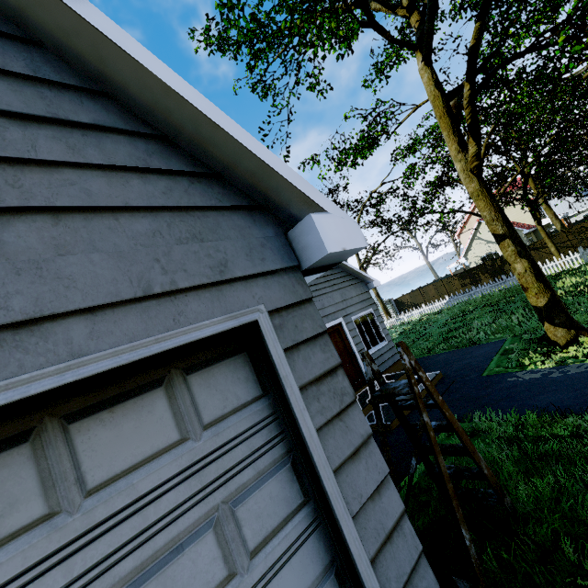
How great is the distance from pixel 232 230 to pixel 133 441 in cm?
126

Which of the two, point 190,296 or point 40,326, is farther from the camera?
point 190,296

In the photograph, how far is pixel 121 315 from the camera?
4.34 ft

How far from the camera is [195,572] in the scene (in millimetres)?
1252

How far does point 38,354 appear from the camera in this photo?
1.10 metres

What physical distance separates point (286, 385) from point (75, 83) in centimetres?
203

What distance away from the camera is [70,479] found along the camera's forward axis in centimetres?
113

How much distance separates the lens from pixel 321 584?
1543 mm

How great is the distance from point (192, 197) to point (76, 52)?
2.98 ft

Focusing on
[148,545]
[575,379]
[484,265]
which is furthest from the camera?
[484,265]

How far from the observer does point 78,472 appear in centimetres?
115

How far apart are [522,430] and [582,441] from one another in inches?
29.9

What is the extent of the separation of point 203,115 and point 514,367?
8.40m

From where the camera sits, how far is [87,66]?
1614 mm

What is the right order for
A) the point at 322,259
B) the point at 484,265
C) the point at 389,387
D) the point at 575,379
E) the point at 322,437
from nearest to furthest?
the point at 322,437
the point at 322,259
the point at 389,387
the point at 575,379
the point at 484,265

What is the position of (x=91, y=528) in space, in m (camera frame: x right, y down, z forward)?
(-0.77, 0.89, 1.11)

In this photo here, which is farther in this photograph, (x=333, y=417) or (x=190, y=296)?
(x=333, y=417)

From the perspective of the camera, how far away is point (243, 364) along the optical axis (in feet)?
5.68

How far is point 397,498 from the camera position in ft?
6.19

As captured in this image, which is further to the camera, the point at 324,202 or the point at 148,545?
the point at 324,202

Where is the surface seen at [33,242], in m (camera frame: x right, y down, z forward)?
(-1.09, -0.22, 1.23)

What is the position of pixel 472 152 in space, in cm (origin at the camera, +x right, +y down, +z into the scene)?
(448, -356, 738)

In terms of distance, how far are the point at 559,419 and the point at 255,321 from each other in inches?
201
